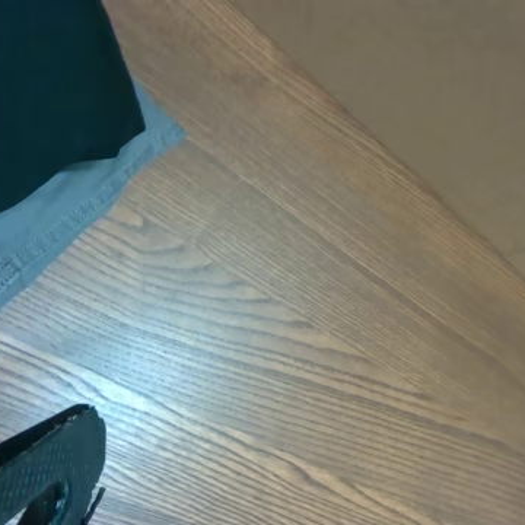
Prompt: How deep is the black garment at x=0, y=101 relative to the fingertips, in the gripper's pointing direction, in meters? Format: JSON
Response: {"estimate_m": 0.153}

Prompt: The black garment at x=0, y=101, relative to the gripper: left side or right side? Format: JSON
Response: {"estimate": "left"}

